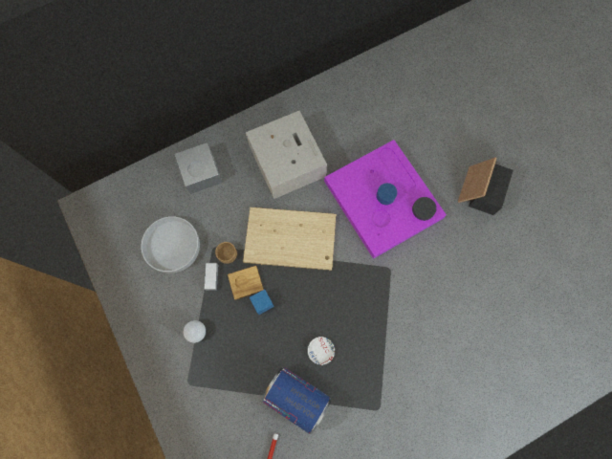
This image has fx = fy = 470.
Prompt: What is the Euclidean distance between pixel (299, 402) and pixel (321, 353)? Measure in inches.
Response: 5

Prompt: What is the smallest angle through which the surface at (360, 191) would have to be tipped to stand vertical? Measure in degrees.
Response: 90

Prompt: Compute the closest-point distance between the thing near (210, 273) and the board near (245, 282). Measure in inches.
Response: 1

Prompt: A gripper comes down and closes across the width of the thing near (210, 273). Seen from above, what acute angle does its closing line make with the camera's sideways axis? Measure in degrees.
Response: 3

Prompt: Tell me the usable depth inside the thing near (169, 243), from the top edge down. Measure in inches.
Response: 1

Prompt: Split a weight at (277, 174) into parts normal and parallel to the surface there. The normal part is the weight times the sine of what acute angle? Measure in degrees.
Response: 90

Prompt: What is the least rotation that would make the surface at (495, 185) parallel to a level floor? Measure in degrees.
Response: 0

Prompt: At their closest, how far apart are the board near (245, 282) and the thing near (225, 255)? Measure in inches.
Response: 1

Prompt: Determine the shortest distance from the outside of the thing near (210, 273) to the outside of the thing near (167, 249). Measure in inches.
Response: 1

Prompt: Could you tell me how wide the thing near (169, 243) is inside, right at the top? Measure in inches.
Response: 4

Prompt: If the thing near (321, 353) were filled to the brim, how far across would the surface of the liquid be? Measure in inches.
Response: 2

